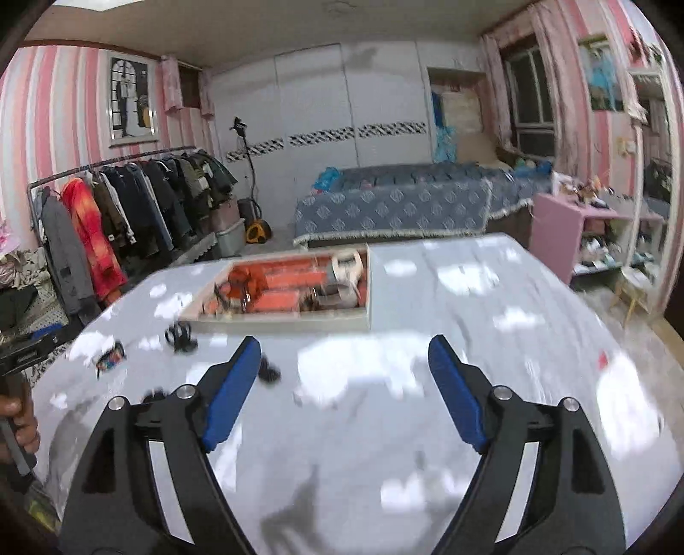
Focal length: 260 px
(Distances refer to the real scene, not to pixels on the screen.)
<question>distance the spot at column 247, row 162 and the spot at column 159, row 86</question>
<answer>174.3 centimetres.</answer>
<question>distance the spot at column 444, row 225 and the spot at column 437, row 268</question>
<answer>124.3 centimetres.</answer>
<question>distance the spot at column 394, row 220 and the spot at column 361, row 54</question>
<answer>274.7 centimetres.</answer>
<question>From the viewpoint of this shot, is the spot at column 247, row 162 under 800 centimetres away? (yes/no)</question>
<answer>Yes.</answer>
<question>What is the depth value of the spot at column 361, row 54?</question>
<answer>259.6 centimetres.</answer>
